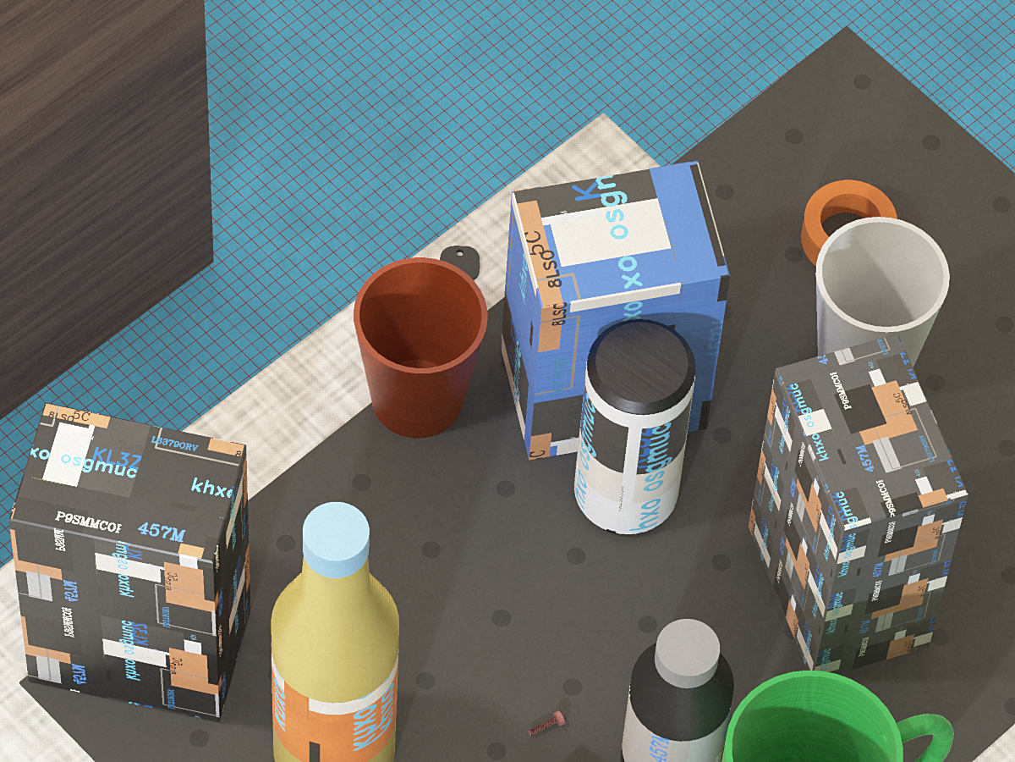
Prompt: Report the depth value at the bolt near (548, 723). A rough figure will do.
Response: 8 feet

Prompt: Is the box near (856, 505) nearer to the point the photo was taken from than the spot at pixel (0, 559)?
Response: Yes

Prompt: Depth estimate for the cup near (419, 342), please. A rough figure will do.
Response: 8 feet

Prompt: Which has the lower depth value, the spot at pixel (569, 318) or the spot at pixel (664, 159)?
Response: The spot at pixel (569, 318)

